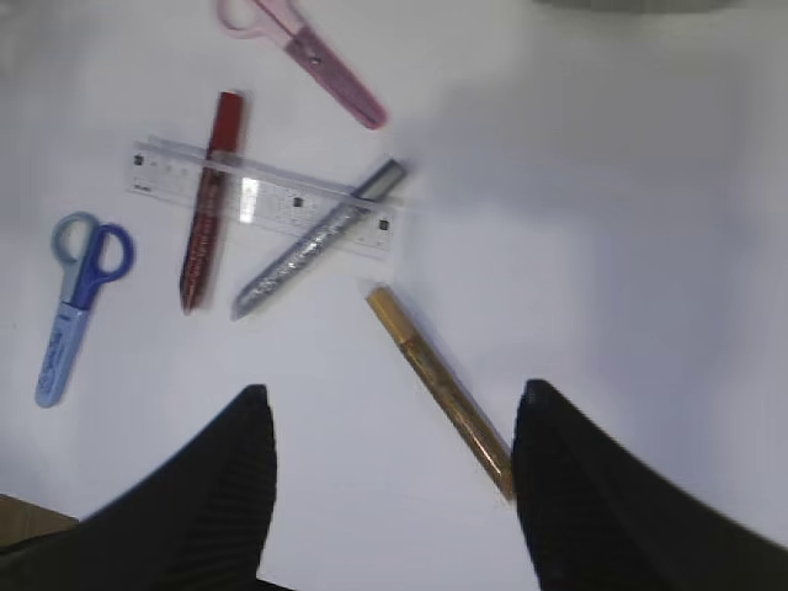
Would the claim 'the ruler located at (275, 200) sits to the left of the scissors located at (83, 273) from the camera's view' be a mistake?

yes

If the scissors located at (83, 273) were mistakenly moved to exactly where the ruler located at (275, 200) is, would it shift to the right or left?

right

